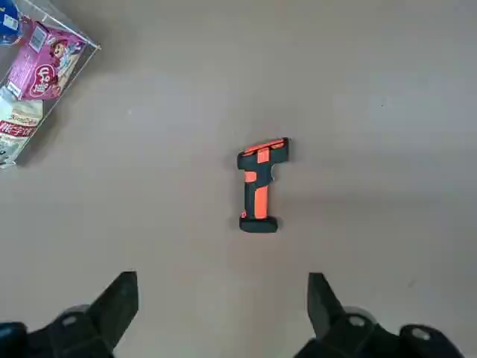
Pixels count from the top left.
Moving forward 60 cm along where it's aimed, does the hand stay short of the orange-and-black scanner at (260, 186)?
no
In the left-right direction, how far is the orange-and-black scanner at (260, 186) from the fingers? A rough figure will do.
4 cm to the right
